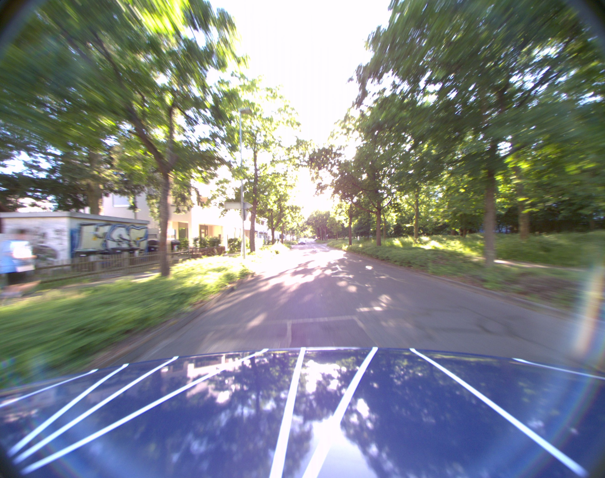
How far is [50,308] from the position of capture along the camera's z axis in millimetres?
3647

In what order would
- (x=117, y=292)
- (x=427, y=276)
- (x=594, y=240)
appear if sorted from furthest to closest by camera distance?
(x=594, y=240), (x=427, y=276), (x=117, y=292)

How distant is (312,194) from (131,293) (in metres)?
17.7

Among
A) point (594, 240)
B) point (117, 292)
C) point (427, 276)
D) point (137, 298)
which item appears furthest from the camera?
point (594, 240)

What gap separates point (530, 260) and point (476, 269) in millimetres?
4303

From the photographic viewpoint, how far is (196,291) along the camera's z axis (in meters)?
5.47

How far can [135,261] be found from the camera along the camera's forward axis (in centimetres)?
967

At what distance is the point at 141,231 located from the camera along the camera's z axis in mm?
13813

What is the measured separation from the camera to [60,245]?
9582 millimetres

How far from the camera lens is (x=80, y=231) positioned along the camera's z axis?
33.2 feet

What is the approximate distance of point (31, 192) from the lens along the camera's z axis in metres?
12.2

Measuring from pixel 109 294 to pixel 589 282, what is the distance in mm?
10344

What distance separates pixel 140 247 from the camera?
44.8ft

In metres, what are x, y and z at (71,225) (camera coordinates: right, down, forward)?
(-10.64, -0.74, 9.73)

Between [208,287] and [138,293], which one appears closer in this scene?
[138,293]

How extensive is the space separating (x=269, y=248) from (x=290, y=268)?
38.5 ft

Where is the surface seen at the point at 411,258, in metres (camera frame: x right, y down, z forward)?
(4.99, 0.79, 9.81)

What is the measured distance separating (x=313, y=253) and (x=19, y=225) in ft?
64.3

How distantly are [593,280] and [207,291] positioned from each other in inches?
357

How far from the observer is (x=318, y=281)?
322 inches

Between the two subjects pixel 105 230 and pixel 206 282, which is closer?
pixel 206 282

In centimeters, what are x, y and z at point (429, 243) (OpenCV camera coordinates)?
(1160, 20, 1958)
